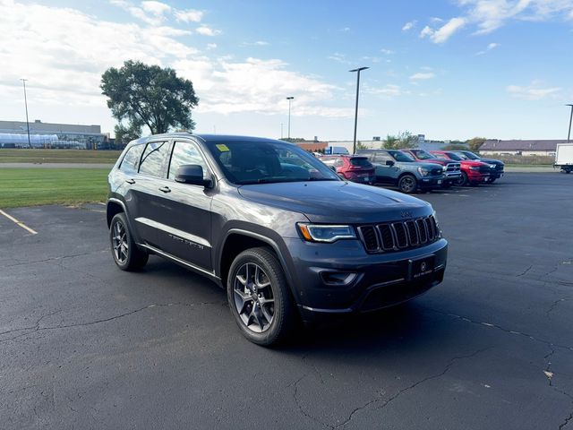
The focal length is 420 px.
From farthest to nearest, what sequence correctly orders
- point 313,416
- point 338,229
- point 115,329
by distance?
point 115,329, point 338,229, point 313,416

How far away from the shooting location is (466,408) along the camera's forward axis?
109 inches

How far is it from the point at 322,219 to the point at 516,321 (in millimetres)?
2455

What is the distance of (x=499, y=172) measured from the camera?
906 inches

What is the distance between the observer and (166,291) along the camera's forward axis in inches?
195

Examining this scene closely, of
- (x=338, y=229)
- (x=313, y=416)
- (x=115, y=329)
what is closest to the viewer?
(x=313, y=416)

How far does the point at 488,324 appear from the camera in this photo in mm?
4082

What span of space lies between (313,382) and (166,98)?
62418 mm

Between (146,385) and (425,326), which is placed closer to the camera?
(146,385)

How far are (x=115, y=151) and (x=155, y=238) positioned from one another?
2532 inches

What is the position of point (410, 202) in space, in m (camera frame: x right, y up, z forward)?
(1.11, 0.11, 3.74)

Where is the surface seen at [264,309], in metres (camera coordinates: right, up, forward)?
(-0.19, -0.81, 3.61)

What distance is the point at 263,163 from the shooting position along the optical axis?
14.8ft

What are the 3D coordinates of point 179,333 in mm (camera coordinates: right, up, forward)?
(-981, -1087, 3844)

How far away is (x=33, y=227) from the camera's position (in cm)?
880

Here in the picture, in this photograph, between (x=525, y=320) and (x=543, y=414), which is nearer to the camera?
(x=543, y=414)

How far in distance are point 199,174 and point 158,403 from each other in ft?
6.51

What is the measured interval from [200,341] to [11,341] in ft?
5.34

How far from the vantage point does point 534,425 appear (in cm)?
259

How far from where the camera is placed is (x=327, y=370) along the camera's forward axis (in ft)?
10.6

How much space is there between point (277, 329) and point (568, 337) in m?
2.70

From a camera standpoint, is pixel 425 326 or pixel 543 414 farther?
pixel 425 326

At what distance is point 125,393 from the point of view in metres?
2.89
